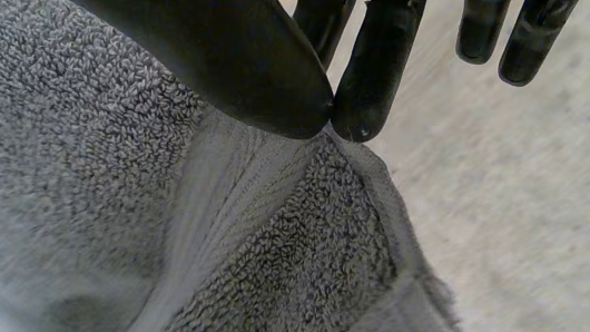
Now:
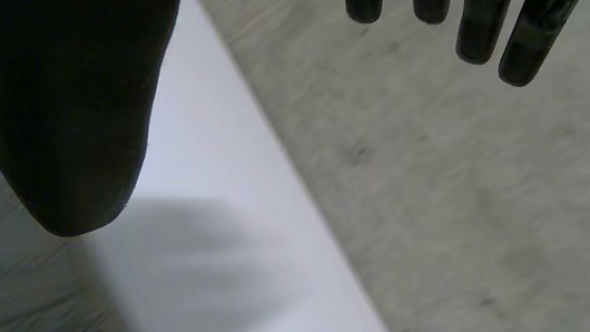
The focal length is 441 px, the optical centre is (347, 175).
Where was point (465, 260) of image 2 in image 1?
[491, 325]
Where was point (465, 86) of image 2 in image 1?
[468, 200]
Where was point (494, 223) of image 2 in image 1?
[506, 295]
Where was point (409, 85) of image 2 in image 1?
[429, 204]
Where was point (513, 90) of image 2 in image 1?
[501, 199]
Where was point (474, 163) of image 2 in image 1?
[484, 253]
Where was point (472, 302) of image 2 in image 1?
out of view
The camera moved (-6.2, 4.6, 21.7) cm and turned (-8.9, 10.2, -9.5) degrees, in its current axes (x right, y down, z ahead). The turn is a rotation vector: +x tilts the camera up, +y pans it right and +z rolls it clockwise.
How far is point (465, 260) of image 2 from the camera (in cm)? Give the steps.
In image 1: (491, 325)
Lens distortion: small
Without the rotation = (491, 325) rotated by (8.9, -10.2, 9.5) degrees = (385, 262)
Shift in x = 385 - 465 = -80 px
Pixels from centre = 385 - 347 = 38 px
Depth = (focal length · move right - pixels from centre · move ahead) / shift = (441 · (-6.2) - 38 · 21.7) / (-80) = (-2734.2 - 824.6) / (-80) = -3558.8 / (-80) = 44.5 cm
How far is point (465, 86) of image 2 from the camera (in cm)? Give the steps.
In image 1: (468, 200)
Lens distortion: small
Without the rotation = (468, 200) rotated by (8.9, -10.2, 9.5) degrees = (387, 144)
Shift in x = 387 - 465 = -78 px
Pixels from centre = 387 - 347 = 40 px
Depth = (focal length · move right - pixels from centre · move ahead) / shift = (441 · (-6.2) - 40 · 21.7) / (-78) = (-2734.2 - 868) / (-78) = -3602.2 / (-78) = 46.2 cm
